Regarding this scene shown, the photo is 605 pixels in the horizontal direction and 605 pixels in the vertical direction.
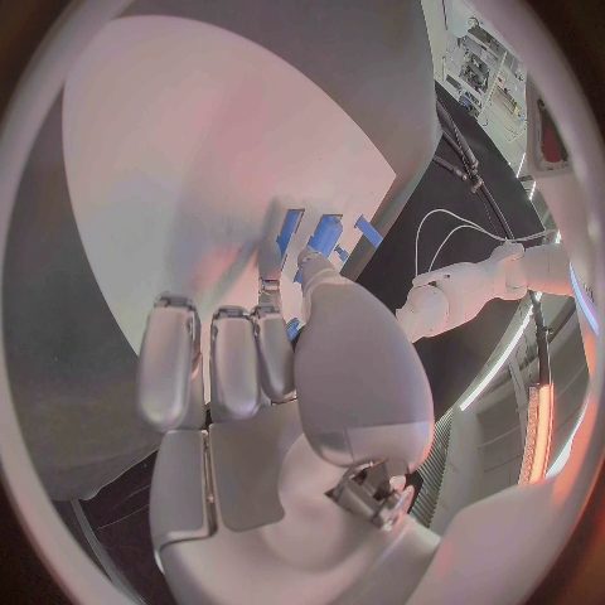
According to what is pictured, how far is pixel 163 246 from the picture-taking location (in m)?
0.068

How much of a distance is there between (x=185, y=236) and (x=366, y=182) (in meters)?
0.202

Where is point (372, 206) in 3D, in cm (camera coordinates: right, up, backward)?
(12.9, 13.0, -25.3)

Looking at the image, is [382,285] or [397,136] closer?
[397,136]

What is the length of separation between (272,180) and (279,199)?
1.5cm

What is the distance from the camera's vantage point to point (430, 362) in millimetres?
719

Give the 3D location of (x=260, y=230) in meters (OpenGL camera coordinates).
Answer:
(-0.026, 0.041, -0.115)

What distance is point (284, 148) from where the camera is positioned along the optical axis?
0.273 ft

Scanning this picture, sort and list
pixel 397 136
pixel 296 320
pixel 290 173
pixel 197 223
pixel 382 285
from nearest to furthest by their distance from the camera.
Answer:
pixel 197 223 → pixel 290 173 → pixel 397 136 → pixel 296 320 → pixel 382 285

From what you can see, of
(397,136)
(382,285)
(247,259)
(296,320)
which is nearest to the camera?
(247,259)

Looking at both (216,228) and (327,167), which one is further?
(327,167)

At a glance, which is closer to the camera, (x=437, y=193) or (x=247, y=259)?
(x=247, y=259)

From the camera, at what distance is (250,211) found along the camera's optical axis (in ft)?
0.319

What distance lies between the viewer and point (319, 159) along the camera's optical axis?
10.7cm

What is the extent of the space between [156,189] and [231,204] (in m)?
0.041

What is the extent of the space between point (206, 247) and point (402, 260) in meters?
0.738

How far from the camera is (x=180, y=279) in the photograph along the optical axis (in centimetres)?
8.8

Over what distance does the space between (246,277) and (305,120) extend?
4.08 inches

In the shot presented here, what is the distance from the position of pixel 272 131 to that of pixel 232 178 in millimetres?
29

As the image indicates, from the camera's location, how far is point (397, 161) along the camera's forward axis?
21.2 cm

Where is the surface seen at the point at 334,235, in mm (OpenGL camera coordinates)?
(33, 46, -140)

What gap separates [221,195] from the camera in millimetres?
77

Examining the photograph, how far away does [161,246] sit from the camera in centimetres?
6.7
